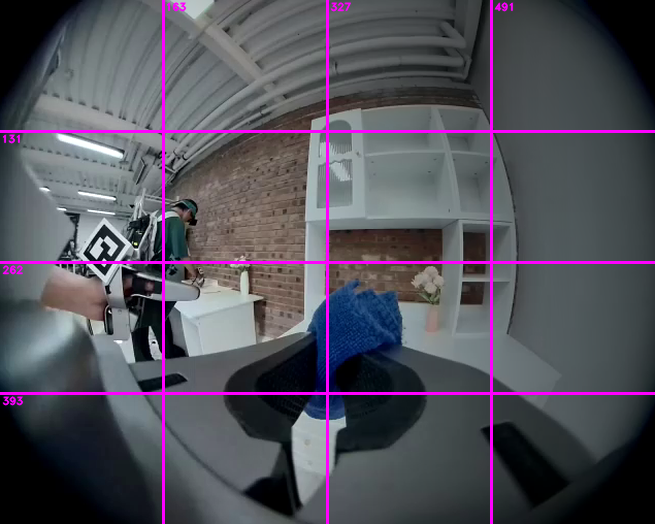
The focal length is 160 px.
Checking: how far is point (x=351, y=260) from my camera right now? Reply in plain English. Point (x=351, y=260) appears at a camera distance of 1015 mm.
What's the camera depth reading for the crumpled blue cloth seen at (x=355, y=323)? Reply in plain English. The crumpled blue cloth seen at (x=355, y=323) appears at a camera distance of 80 mm.
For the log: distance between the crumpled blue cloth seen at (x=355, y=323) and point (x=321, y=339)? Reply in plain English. The 3D distance between the crumpled blue cloth seen at (x=355, y=323) and point (x=321, y=339) comes to 25 mm.
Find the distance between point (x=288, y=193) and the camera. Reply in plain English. The distance from the camera to point (x=288, y=193) is 1186 mm.
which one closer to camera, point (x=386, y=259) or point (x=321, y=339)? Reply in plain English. In this photo, of point (x=386, y=259) and point (x=321, y=339), the one closer to the camera is point (x=321, y=339).
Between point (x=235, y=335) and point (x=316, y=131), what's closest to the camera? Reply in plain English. Between point (x=235, y=335) and point (x=316, y=131), the one that comes first in depth is point (x=316, y=131).
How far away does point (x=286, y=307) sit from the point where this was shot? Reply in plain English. The camera depth at point (x=286, y=307) is 1208 mm.
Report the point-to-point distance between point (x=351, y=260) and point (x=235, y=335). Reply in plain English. Point (x=351, y=260) and point (x=235, y=335) are 993 mm apart.
